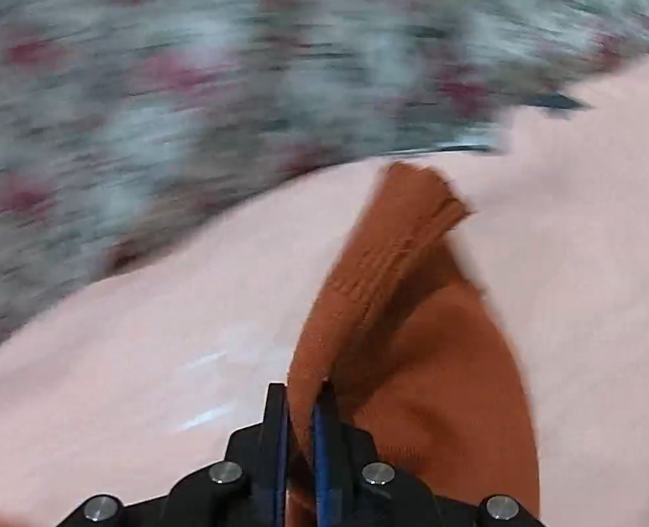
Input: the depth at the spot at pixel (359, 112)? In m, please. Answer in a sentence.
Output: Looking through the camera, the spot at pixel (359, 112) is about 0.320 meters away.
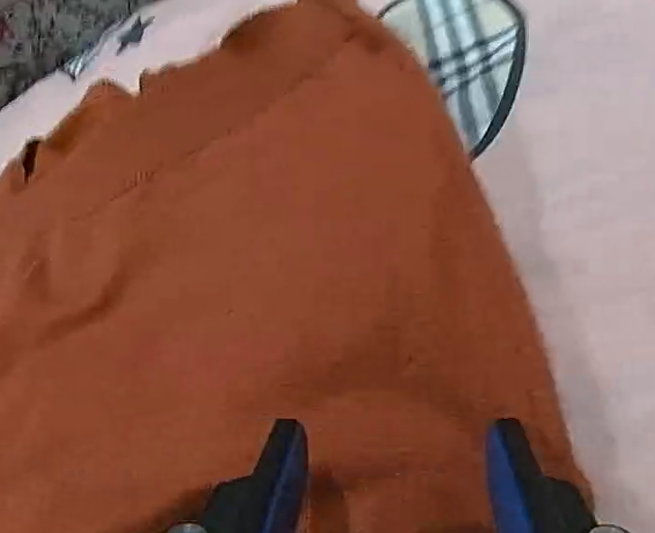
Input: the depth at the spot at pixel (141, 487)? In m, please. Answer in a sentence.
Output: Looking through the camera, the spot at pixel (141, 487) is about 0.184 meters away.
